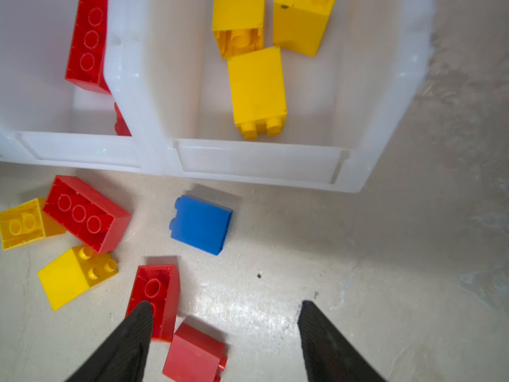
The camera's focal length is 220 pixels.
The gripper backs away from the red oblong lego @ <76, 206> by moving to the right.
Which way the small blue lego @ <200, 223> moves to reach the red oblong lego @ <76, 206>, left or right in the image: left.
